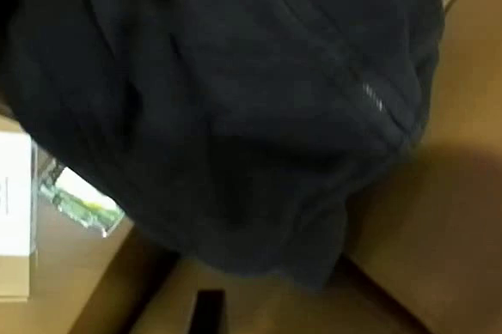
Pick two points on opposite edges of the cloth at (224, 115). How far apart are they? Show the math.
Actual span ≈ 27.7 cm
Opposite edges: (14, 115), (427, 115)
Span in the image = 427 − 14 = 413 px
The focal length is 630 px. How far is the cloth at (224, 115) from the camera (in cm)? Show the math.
Depth = focal length × actual span ÷ span in the image = 630 × 27.7 ÷ 413 = 42.3 cm
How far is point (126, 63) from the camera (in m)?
0.40
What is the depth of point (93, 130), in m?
0.41
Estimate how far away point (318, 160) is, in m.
0.44
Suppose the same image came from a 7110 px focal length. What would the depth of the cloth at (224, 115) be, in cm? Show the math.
Depth = focal length × actual span ÷ span in the image = 7110 × 27.7 ÷ 413 = 476.9 cm
